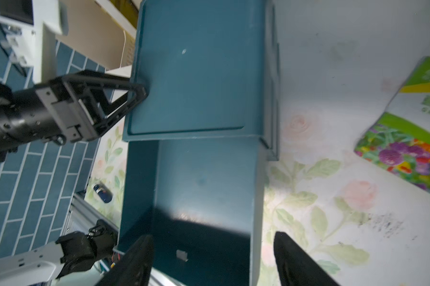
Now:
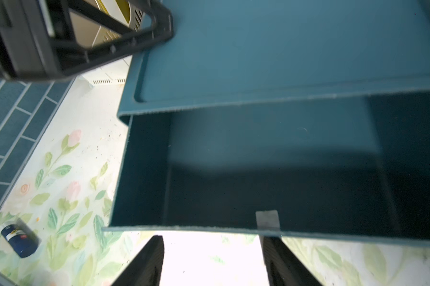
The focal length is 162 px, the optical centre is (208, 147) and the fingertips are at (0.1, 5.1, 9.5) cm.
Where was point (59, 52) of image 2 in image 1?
[97, 129]
